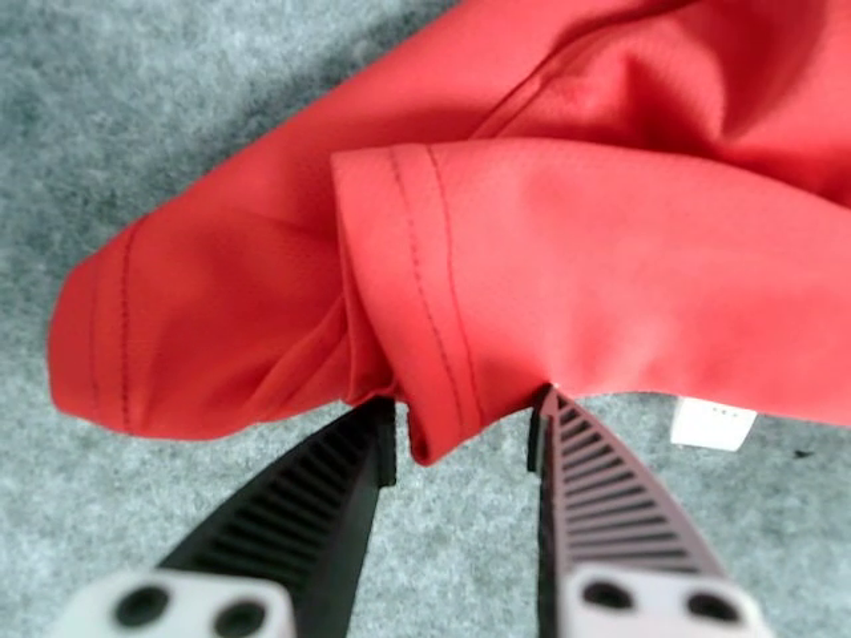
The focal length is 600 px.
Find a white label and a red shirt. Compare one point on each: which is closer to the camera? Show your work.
White label: at (714, 423), depth ~ 14.1 cm
Red shirt: at (559, 254), depth ~ 11.8 cm
Compare the depths: 11.8 < 14.1
Answer: red shirt
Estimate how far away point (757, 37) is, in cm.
10.9
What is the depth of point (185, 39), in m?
0.126
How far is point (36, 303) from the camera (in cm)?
14.1
